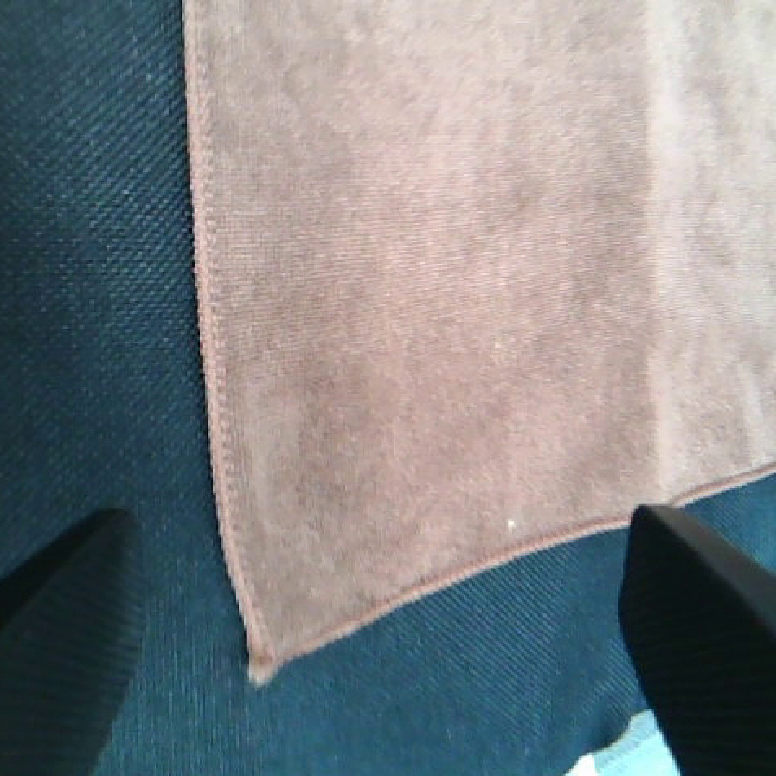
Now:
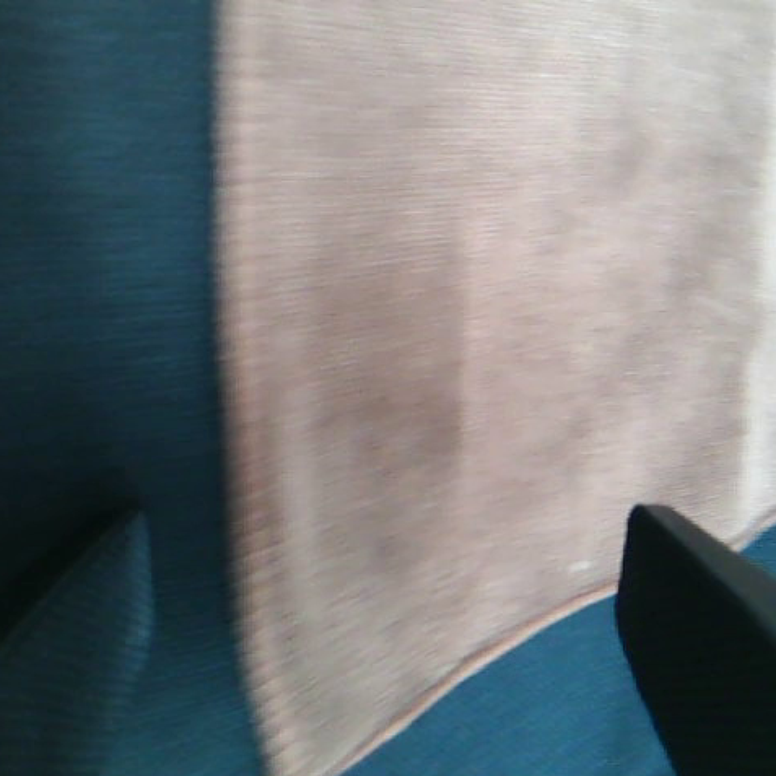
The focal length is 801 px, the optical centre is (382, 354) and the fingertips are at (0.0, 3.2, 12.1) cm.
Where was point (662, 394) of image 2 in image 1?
[572, 384]
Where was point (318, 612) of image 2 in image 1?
[273, 532]
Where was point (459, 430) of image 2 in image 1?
[391, 405]
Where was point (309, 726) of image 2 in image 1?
[268, 615]
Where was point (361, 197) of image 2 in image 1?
[294, 229]
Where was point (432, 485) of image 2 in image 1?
[369, 446]
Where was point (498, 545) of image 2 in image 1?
[432, 500]
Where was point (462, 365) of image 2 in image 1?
[389, 354]
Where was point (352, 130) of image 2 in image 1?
[283, 182]
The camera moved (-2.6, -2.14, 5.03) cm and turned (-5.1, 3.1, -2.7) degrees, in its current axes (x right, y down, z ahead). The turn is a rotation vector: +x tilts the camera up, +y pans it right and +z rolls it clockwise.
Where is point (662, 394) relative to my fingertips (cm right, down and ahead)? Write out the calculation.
In image 1: (572, 384)
Lens distortion: small
Without the rotation = (572, 384) rotated by (5.1, -3.1, 2.7) degrees = (527, 321)
Shift in x = 527 - 662 = -135 px
Pixels from centre = 527 - 382 = 145 px
Depth = (focal length × move right - pixels from centre × move ahead) / shift = (801 × (-2.6) - 145 × 5.03) / (-135) = (-2082.6 - 729.35) / (-135) = -2811.95 / (-135) = 20.8 cm
Right of the camera = (x - centre x) × depth / focal length = (662 - 382) × 20.8 / 801 = 7.3 cm
Down from the camera = (y - centre y) × depth / focal length = (394 - 354) × 20.8 / 801 = 1.0 cm
From the fingertips = (right, down, depth) - fingertips = (7.3, 1.0, 20.8) - (0.0, 3.2, 12.1) = (7.3, -2.2, 8.7) cm
Is that point where the fingertips would close? no
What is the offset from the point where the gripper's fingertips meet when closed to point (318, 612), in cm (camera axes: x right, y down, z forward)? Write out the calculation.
In image 1: (273, 532)
Lens distortion: small
Without the rotation = (273, 532) rotated by (5.1, -3.1, 2.7) degrees = (224, 453)
Shift in y = 453 - 612 = -159 px
Pixels from centre = 453 - 354 = 99 px
Depth = (focal length × move down - pixels from centre × move ahead) / shift = (801 × (-2.14) - 99 × 5.03) / (-159) = (-1714.14 - 497.97) / (-159) = -2212.11 / (-159) = 13.9 cm
Right of the camera = (x - centre x) × depth / focal length = (318 - 382) × 13.9 / 801 = -1.1 cm
Down from the camera = (y - centre y) × depth / focal length = (612 - 354) × 13.9 / 801 = 4.5 cm
From the fingertips = (right, down, depth) - fingertips = (-1.1, 4.5, 13.9) - (0.0, 3.2, 12.1) = (-1.1, 1.3, 1.8) cm
Is that point where the fingertips would close? no
